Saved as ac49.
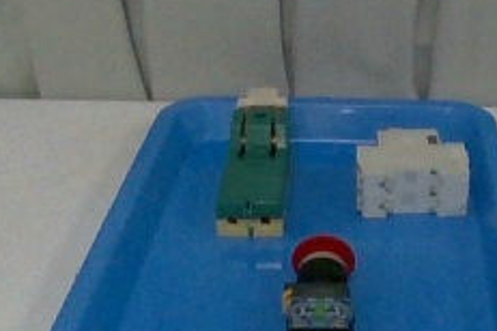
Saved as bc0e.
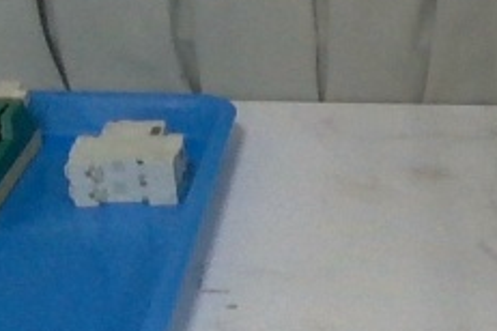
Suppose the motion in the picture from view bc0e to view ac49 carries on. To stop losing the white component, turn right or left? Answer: Right.
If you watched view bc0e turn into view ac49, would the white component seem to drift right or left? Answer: Right.
